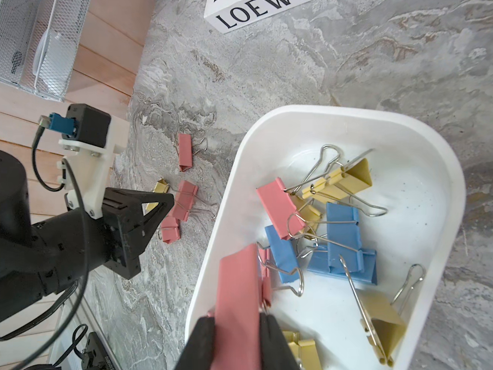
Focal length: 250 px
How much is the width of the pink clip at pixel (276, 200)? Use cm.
2.6

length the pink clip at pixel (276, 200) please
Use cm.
5.1

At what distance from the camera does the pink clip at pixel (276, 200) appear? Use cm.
23.8

